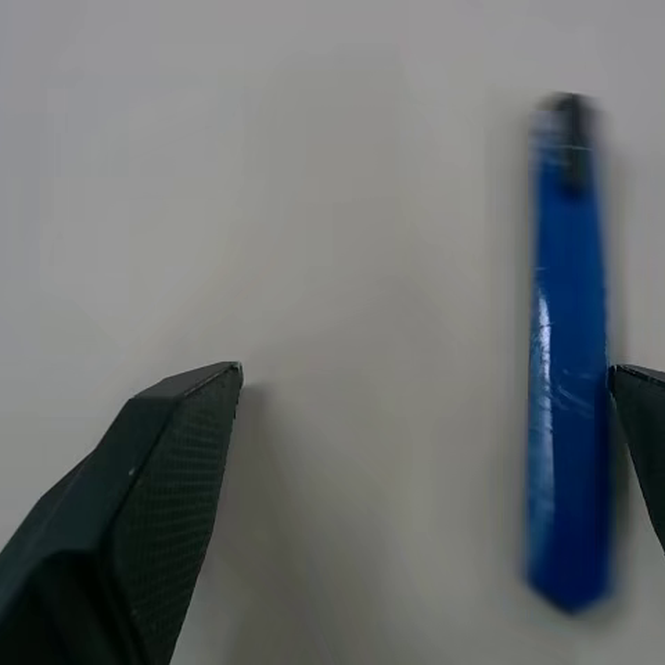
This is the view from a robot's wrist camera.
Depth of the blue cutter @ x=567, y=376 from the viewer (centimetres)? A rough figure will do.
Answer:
10 cm
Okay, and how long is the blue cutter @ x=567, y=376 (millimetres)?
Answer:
100 mm
